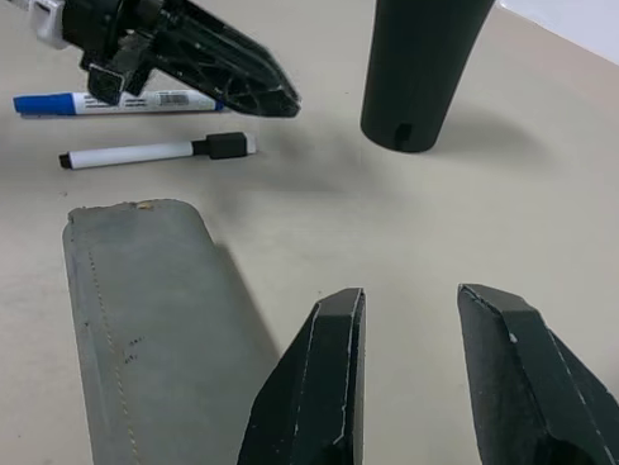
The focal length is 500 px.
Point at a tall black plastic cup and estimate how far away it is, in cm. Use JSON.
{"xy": [434, 1], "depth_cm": 28.3}
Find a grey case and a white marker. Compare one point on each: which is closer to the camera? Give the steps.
Grey case: at (179, 356), depth: about 15.9 cm
White marker: at (232, 145), depth: about 29.9 cm
Depths: 15.9 < 29.9
Closer to the camera: grey case
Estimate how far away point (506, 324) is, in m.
0.07
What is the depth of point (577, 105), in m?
0.49
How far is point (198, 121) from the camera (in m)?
0.34
